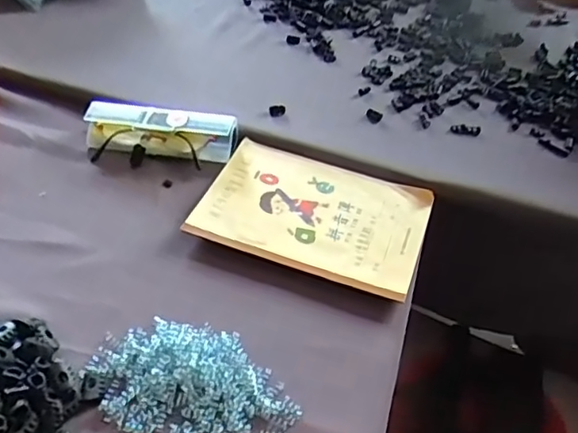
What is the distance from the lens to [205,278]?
1.696ft

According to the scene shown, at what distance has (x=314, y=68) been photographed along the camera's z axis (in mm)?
746

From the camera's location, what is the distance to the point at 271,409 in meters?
0.432

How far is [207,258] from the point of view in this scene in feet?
1.732

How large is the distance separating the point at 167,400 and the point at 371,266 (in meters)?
0.209

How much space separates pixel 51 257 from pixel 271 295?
0.199 metres

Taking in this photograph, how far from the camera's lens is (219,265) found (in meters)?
0.524

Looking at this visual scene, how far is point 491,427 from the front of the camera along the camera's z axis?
2.711 feet

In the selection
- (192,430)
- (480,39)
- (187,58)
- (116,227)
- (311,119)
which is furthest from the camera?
(480,39)

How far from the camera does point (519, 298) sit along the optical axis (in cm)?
68.8

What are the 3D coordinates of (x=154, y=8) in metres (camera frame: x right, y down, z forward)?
(-0.183, -0.283, 0.803)

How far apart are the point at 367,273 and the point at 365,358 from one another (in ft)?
0.260

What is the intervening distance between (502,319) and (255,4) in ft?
1.821

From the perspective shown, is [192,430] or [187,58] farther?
[187,58]

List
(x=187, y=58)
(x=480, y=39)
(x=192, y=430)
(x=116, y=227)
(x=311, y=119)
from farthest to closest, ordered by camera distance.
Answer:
(x=480, y=39), (x=187, y=58), (x=311, y=119), (x=116, y=227), (x=192, y=430)

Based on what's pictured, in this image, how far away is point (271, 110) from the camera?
0.669 m

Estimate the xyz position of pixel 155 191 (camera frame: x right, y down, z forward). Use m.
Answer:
(-0.134, -0.025, 0.591)

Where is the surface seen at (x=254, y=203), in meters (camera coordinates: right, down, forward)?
(-0.033, -0.013, 0.572)

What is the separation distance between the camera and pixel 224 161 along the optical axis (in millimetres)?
614

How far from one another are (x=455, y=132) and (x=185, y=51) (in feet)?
1.175

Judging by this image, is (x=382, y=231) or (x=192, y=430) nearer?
(x=192, y=430)

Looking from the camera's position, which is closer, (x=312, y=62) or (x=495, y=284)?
(x=495, y=284)

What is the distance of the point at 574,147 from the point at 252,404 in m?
0.474
